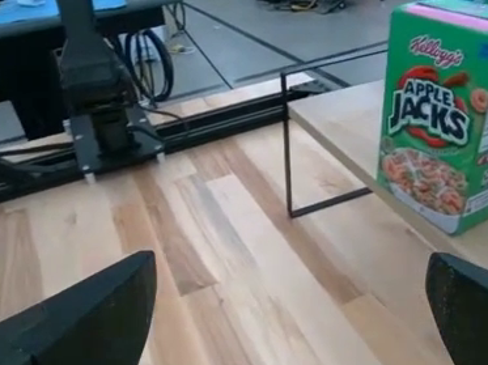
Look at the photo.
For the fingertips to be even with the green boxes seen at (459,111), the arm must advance 13 cm.
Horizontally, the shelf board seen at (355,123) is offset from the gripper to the right.
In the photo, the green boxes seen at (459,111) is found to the right of the gripper.
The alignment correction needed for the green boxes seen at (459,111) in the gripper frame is 10 cm to the right and 2 cm up.
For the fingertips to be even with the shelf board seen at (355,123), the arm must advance 29 cm.
